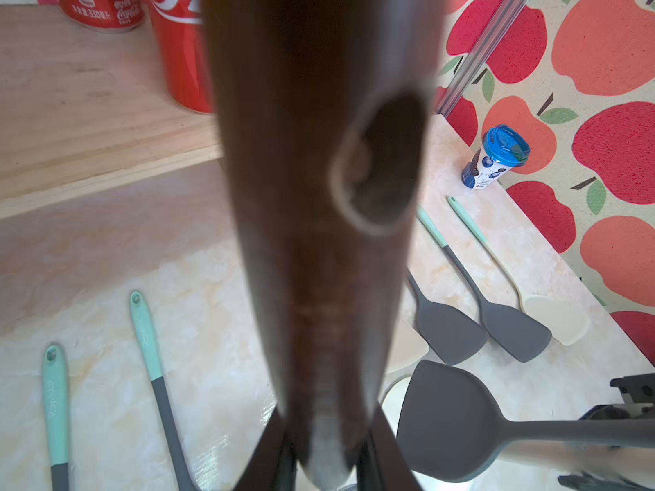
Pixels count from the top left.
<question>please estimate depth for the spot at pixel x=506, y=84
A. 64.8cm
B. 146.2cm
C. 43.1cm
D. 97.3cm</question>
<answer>A.</answer>
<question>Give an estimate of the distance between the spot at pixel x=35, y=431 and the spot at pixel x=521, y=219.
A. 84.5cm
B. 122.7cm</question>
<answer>A.</answer>
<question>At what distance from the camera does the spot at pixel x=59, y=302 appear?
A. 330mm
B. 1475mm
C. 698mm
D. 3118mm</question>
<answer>A.</answer>
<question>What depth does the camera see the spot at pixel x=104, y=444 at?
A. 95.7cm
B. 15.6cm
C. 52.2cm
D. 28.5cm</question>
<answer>D.</answer>
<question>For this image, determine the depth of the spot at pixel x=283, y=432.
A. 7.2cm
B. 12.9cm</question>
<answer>A.</answer>
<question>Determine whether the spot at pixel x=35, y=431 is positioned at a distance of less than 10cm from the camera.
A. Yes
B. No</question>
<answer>B.</answer>
